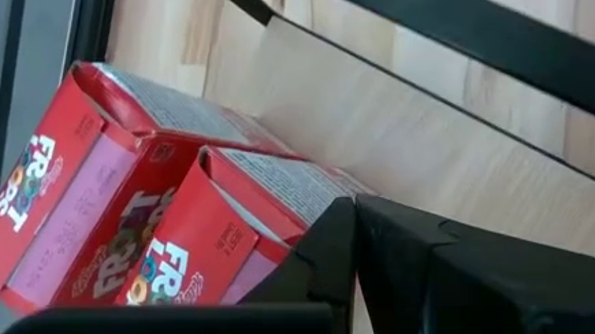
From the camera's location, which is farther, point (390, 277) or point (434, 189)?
point (434, 189)

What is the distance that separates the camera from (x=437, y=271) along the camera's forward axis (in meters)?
0.061

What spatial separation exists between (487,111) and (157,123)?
0.188m

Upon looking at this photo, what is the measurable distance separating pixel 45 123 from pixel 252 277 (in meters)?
0.078

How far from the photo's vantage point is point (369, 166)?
219 mm

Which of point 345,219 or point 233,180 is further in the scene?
point 233,180

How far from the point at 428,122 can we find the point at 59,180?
15.6 cm

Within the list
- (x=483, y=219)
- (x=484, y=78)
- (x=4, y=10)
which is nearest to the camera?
(x=483, y=219)

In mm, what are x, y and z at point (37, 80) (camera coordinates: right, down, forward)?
(-858, -288, 1466)

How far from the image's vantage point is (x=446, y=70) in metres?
0.253

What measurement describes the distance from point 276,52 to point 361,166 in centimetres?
8.0

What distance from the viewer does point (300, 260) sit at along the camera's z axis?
0.071 m

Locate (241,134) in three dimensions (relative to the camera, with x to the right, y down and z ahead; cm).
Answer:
(-2.2, -1.3, 17.9)

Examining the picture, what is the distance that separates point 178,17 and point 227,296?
27.2 centimetres

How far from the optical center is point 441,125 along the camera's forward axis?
0.207 m

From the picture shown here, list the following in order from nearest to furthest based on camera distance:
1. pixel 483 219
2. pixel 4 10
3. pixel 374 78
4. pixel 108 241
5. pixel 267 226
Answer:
1. pixel 267 226
2. pixel 108 241
3. pixel 483 219
4. pixel 374 78
5. pixel 4 10

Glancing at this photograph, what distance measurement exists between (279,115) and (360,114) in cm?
4.5

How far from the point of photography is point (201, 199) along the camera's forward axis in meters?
0.117

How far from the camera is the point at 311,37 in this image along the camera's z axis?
0.236 m

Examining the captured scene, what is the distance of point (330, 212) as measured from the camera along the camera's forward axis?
93 millimetres

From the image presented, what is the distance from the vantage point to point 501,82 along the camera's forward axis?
0.791 ft

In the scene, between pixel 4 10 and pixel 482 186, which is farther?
pixel 4 10

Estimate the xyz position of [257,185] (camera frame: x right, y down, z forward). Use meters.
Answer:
(-0.011, 0.005, 0.120)
